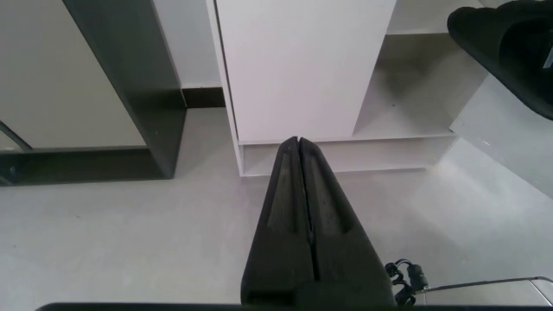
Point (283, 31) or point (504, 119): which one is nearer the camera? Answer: Point (283, 31).
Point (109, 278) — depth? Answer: About 0.524 meters.
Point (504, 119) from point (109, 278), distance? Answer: About 0.759 meters.
